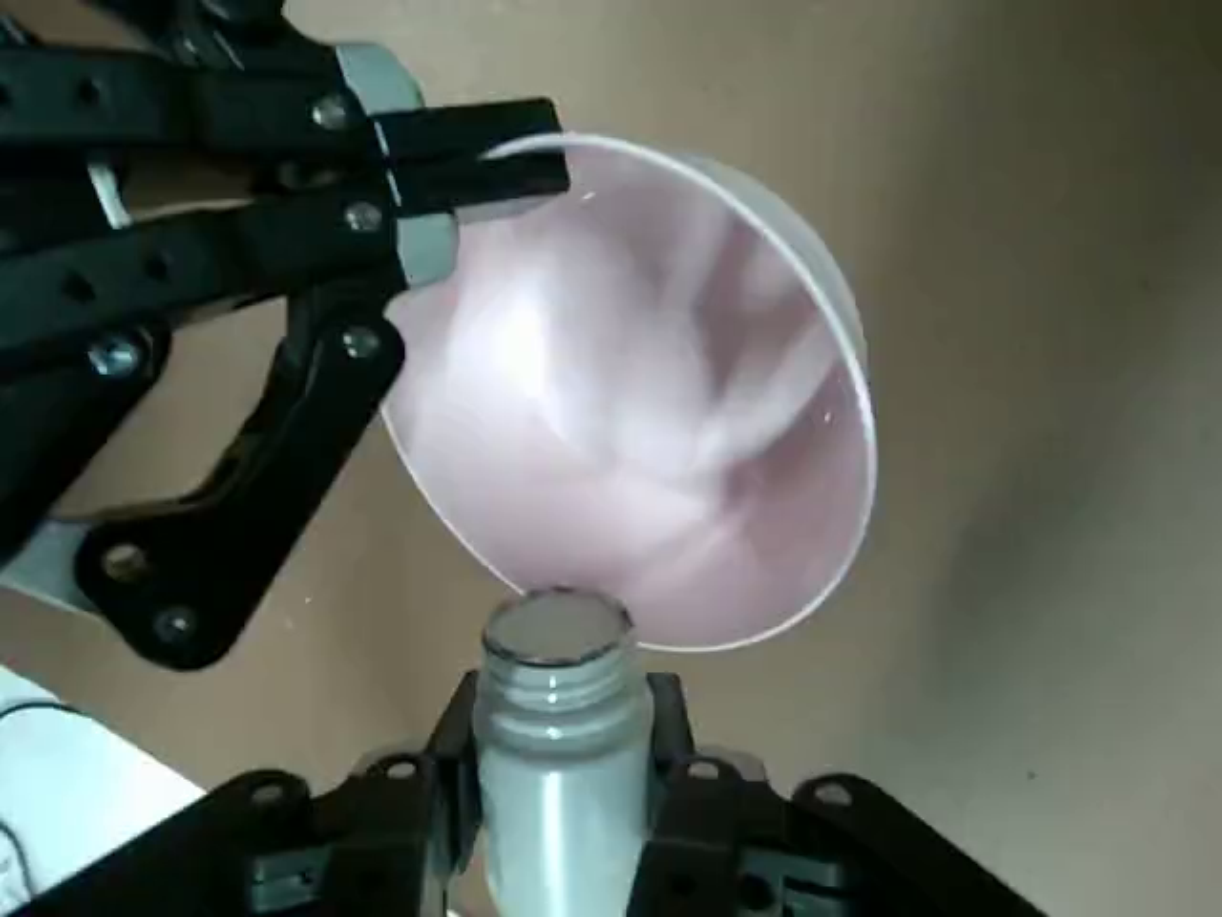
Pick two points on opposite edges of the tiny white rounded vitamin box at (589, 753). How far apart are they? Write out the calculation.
Actual size ~ 2.9 cm
Endpoints: (478, 753), (650, 753)
Size in the image = 650 - 478 = 172 px
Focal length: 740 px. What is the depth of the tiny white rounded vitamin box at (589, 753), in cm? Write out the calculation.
Distance from the camera = focal length * actual size / size in the image = 740 * 2.9 / 172 = 12.5 cm
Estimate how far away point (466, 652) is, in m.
0.440
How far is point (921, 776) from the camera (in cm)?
36.0
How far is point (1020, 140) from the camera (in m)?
0.296
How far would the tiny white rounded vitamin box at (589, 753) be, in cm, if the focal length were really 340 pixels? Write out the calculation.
Distance from the camera = focal length * actual size / size in the image = 340 * 2.9 / 172 = 5.7 cm
